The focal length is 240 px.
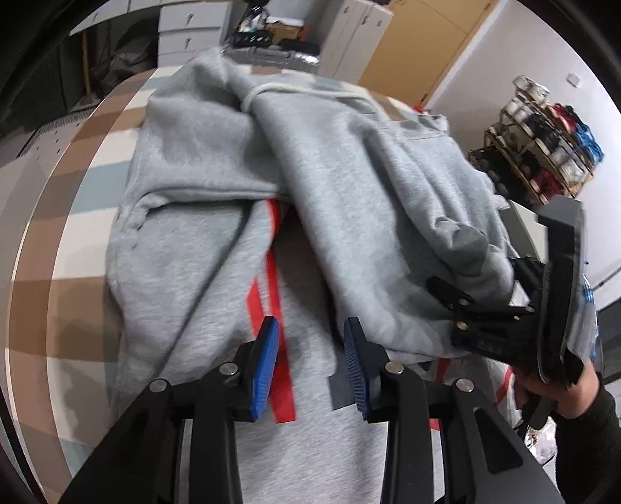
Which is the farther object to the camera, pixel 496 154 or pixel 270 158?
pixel 496 154

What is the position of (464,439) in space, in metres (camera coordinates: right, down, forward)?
(0.044, 0.050, 0.045)

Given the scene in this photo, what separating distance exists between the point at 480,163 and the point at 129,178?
1.628 m

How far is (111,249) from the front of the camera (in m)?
0.122

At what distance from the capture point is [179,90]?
19.7 centimetres

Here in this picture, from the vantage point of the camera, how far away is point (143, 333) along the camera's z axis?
0.110 meters

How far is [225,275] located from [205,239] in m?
0.035

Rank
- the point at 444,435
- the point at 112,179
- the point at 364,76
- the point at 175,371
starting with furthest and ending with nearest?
the point at 364,76 > the point at 112,179 > the point at 175,371 > the point at 444,435

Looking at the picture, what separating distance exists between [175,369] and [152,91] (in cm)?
41.0

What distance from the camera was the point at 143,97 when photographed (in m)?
0.235

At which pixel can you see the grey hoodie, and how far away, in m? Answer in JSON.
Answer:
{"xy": [217, 240], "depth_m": 0.152}

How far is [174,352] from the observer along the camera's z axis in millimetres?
110

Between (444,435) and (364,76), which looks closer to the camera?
(444,435)

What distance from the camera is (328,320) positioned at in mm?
162

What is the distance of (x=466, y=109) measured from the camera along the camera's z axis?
1.283 meters

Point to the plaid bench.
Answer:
(70, 216)

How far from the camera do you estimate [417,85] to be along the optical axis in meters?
1.446

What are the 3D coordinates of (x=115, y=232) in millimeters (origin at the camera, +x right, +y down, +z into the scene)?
(-135, -24, 126)

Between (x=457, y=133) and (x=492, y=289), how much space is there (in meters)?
1.941
